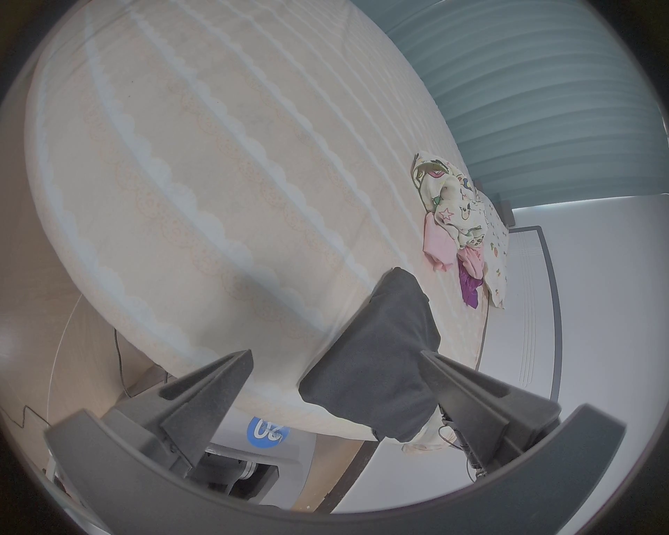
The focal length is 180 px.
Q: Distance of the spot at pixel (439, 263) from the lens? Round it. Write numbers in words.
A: thirteen inches
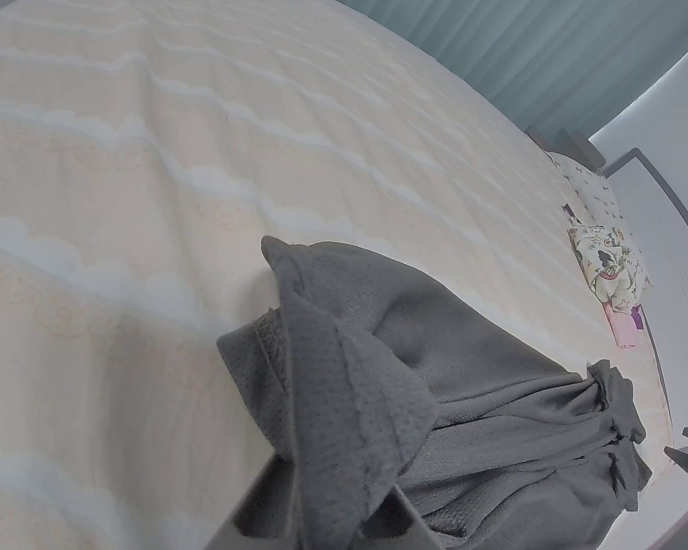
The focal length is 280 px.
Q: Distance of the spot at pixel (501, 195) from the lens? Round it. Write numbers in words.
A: fourteen inches
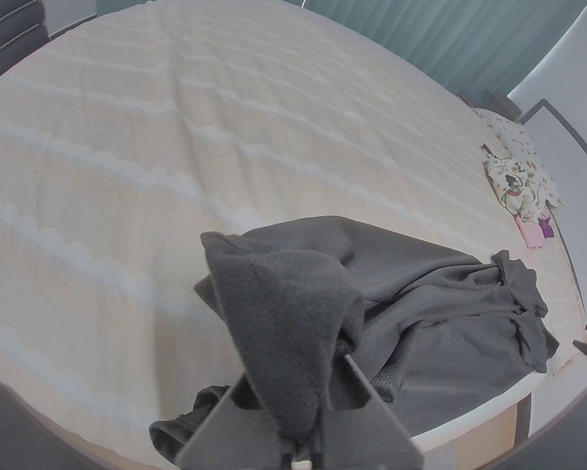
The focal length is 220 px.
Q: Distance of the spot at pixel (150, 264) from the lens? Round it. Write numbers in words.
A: five inches
